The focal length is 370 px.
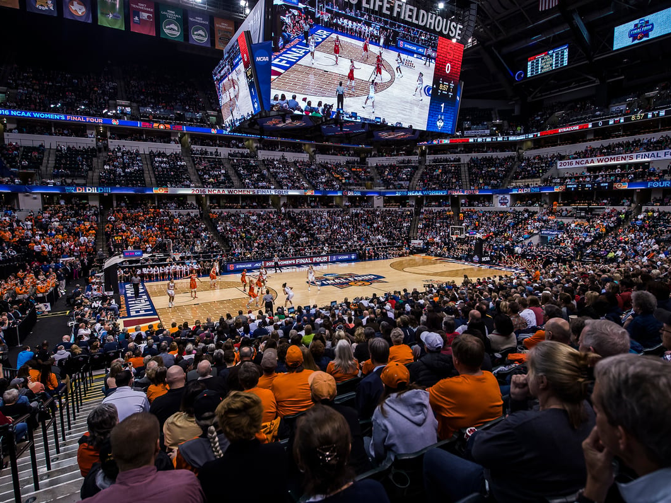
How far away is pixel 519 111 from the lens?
53.2 metres

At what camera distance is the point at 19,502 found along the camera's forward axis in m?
4.20

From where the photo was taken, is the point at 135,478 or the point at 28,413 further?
the point at 28,413

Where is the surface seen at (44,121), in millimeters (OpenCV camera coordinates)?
(-28152, -12548, 36815)

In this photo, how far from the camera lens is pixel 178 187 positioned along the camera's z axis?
122ft

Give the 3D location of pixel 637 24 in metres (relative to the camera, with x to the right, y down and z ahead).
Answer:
(28.56, -21.50, 34.49)

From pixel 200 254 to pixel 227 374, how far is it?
2880 cm

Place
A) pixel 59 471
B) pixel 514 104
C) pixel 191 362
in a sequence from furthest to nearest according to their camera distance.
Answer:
pixel 514 104
pixel 191 362
pixel 59 471

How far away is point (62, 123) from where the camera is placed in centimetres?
3795

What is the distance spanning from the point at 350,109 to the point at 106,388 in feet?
65.4

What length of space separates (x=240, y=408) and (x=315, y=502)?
2.75 ft

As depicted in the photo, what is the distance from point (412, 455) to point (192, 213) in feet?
129

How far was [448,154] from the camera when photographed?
182ft

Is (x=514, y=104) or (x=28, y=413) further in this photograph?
(x=514, y=104)

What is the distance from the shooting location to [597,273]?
50.3ft

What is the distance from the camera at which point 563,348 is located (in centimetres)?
226

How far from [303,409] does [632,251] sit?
32.8 m

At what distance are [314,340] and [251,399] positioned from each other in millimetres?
3862

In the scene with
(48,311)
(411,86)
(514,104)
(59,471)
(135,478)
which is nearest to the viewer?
(135,478)

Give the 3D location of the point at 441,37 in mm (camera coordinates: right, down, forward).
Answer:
(7142, -14436, 24933)

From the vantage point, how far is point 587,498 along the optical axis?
1.56 m

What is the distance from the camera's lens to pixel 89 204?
35.5 metres

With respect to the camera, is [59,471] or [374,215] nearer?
[59,471]
